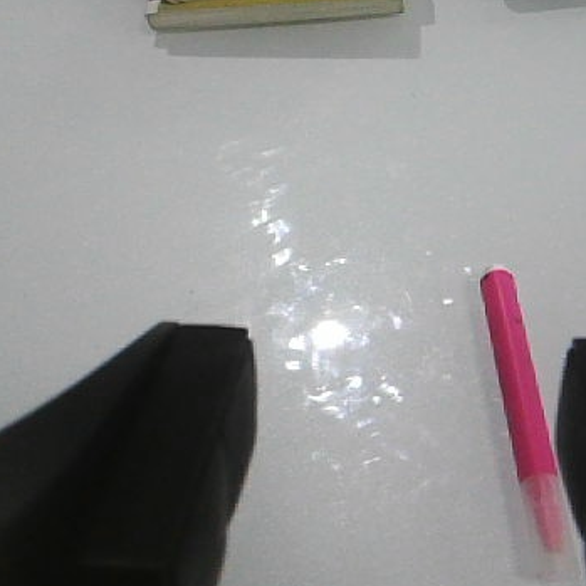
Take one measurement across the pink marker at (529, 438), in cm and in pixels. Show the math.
Real size ≈ 12.4 cm
Opposite edges: (491, 269), (561, 575)
Size in the image = √((561 - 491)² + (575 - 269)²) = 314 px
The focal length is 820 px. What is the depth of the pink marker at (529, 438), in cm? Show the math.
Depth = focal length × real size / size in the image = 820 × 12.4 / 314 = 32.4 cm
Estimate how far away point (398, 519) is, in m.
0.316
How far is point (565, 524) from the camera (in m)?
0.306
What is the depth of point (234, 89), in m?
0.466
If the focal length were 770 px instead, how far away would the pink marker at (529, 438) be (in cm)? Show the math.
Depth = focal length × real size / size in the image = 770 × 12.4 / 314 = 30.4 cm
